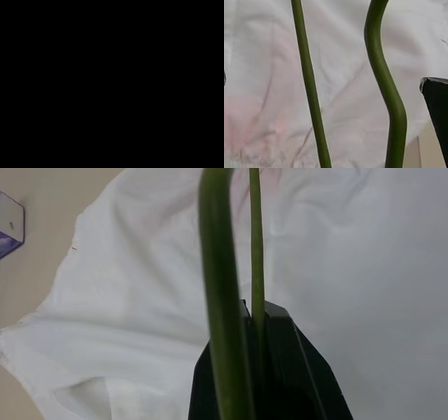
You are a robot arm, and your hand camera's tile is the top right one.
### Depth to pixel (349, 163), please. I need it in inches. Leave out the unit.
10.0

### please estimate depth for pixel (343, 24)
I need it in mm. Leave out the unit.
291

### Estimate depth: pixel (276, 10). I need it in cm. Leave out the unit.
25.8

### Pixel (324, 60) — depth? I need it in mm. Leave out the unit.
272

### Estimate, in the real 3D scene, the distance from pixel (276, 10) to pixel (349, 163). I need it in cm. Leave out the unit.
13.3

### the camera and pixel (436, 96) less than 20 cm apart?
yes

